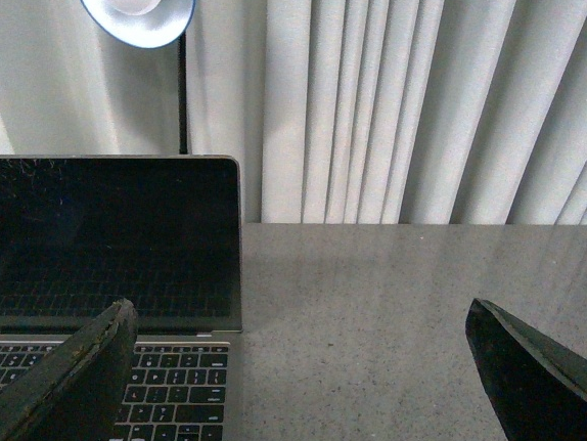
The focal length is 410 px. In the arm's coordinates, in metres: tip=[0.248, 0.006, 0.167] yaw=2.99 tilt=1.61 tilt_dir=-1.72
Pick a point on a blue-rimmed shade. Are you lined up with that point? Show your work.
Blue-rimmed shade: at (149, 31)
Spot straight below the gripper: below the image
Error right in the image ≈ -0.115 m
Error up in the image ≈ 0.349 m
Image right, in the arm's axes = (cos(yaw), sin(yaw)) = (cos(2.99), sin(2.99)) = (-0.989, 0.151)
Image up, in the arm's axes = (-sin(yaw), cos(yaw)) = (-0.151, -0.989)
Move = error right × image right + error up × image up = -0.115 × (-0.989, 0.151) + 0.349 × (-0.151, -0.989) = (0.061, -0.363) m
Target = tip + move = (0.248, 0.006) + (0.061, -0.363) = (0.309, -0.357) m
Length of the move = √(0.061² + (-0.363)²) = 0.368 m
Lined up (within 0.02 m)? 0.368 ≥ 0.02, so no
